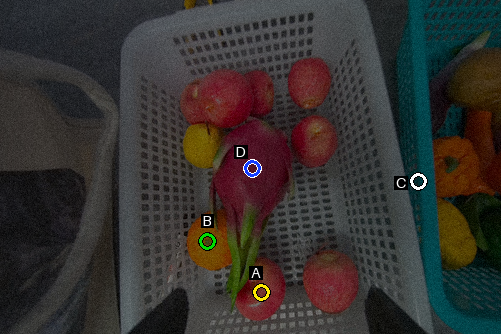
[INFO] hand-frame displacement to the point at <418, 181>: 5.2 in right / 0.0 in up / 4.2 in forward
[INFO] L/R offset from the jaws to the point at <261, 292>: 0.5 in left
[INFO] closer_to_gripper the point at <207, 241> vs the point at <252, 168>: The point at <252, 168>
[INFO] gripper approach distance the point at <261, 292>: 3.3 in
